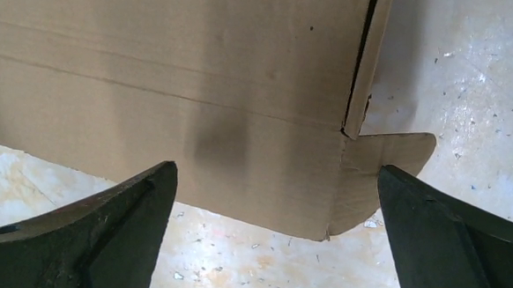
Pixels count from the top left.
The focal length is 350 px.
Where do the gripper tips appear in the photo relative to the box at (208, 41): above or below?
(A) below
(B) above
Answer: A
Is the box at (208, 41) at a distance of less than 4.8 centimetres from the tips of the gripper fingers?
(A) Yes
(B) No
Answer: B
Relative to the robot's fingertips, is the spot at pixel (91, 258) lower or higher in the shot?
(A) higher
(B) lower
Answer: B
